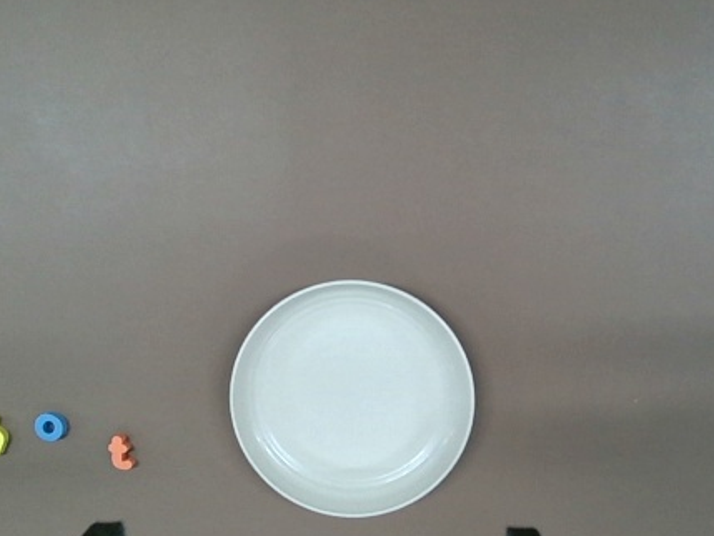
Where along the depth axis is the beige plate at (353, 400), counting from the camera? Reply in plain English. The beige plate at (353, 400) sits 536 mm from the camera.
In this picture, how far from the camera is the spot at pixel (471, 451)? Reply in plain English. Measured from the camera, the spot at pixel (471, 451) is 536 mm away.
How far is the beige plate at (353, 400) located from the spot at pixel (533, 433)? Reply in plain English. Taking depth into account, the beige plate at (353, 400) and the spot at pixel (533, 433) are 154 mm apart.
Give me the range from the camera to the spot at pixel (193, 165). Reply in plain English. The spot at pixel (193, 165) appears at a camera distance of 529 mm.
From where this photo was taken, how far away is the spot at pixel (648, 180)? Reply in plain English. The spot at pixel (648, 180) has a depth from the camera of 509 mm.
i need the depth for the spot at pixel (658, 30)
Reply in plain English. Along the camera's viewing axis, the spot at pixel (658, 30) is 499 mm out.
